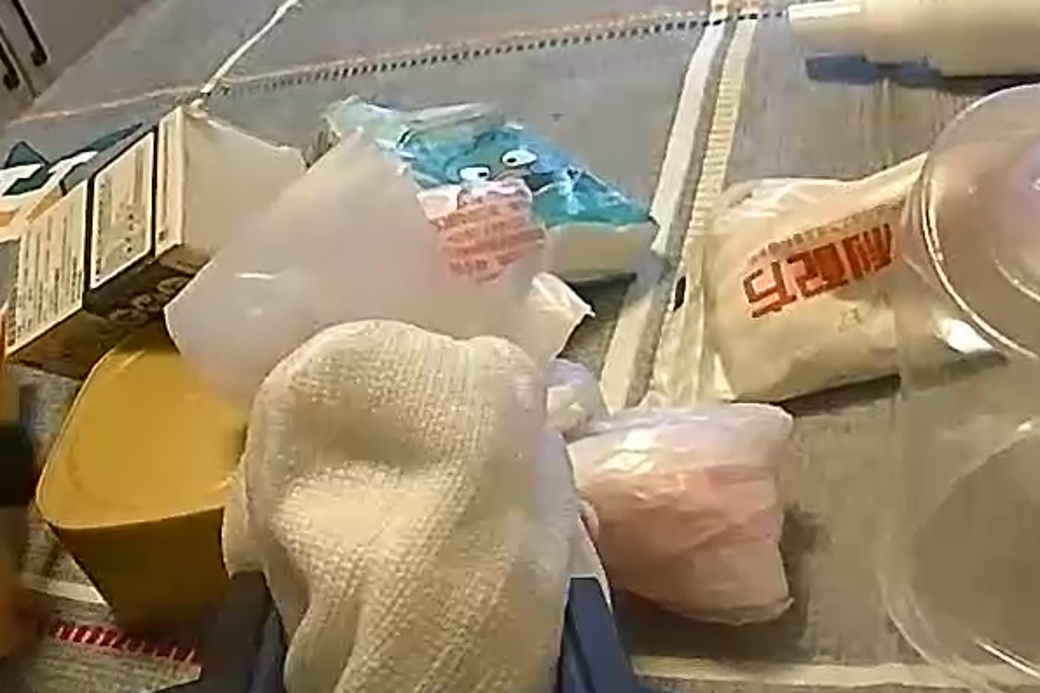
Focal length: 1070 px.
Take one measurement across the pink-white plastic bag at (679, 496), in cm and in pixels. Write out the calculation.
Physical size: about 3.2 cm
Edge pixels: (679, 408), (681, 615)
Size in pixels = sqrt((681 - 679)^2 + (615 - 408)^2) = 207 px
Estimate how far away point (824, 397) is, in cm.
18.8
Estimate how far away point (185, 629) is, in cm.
19.7
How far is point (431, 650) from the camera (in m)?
0.096
